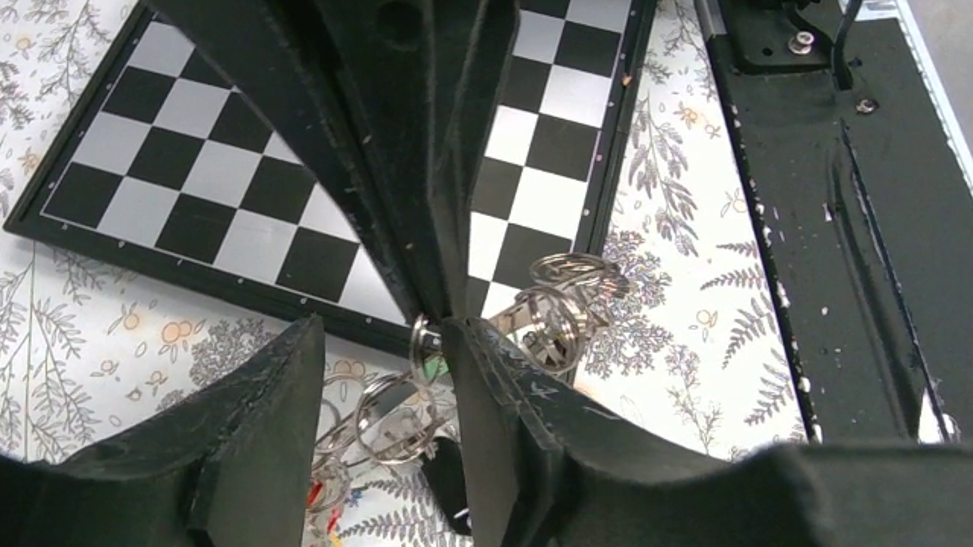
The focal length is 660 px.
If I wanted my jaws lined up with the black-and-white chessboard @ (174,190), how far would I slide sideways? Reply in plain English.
Measured left/right from the fingertips, the black-and-white chessboard @ (174,190) sits 12.1 cm left.
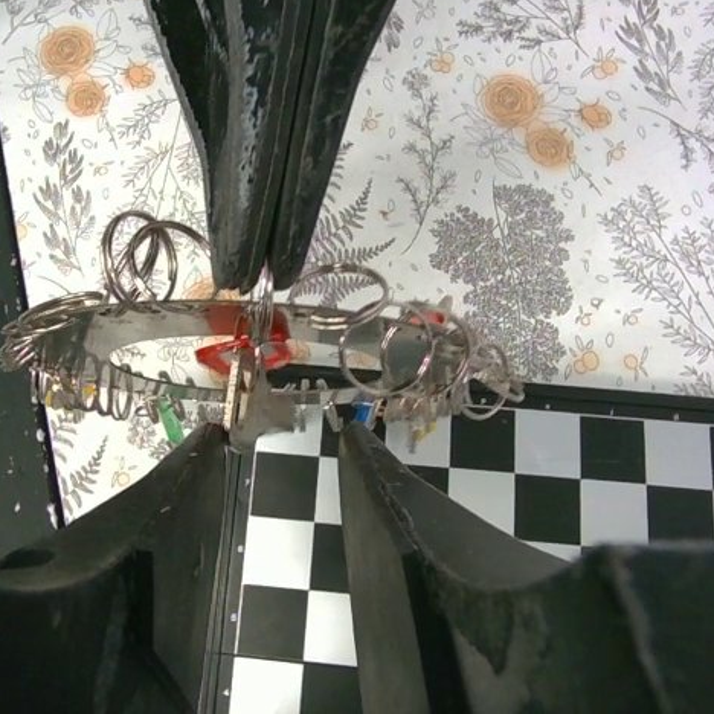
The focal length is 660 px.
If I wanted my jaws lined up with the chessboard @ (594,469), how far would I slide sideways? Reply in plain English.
Measured left/right from the fingertips, the chessboard @ (594,469) sits 17.0 cm right.
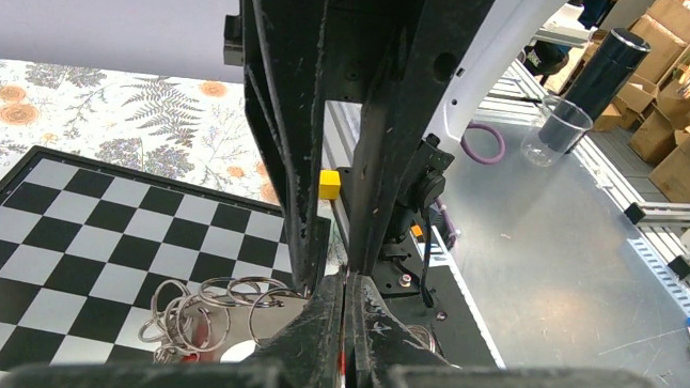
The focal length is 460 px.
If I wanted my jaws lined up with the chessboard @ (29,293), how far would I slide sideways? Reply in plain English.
Measured left/right from the fingertips, the chessboard @ (29,293) sits 26.0 cm left.
